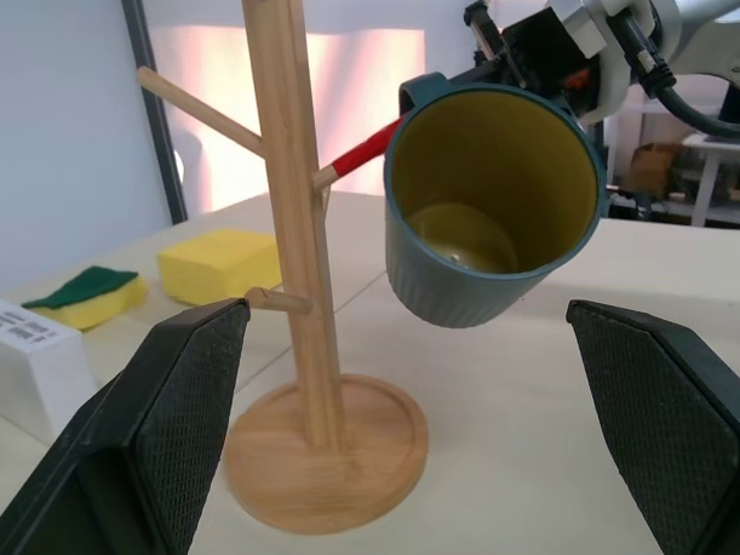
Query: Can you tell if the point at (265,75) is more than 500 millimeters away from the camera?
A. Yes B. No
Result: B
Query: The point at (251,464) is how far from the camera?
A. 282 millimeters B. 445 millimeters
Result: A
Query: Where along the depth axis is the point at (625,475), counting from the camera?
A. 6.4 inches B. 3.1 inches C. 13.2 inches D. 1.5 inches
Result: B
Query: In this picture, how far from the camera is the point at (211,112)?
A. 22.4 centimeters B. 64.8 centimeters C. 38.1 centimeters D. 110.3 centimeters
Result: A
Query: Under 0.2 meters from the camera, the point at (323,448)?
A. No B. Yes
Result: A
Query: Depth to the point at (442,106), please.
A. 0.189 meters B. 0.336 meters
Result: A
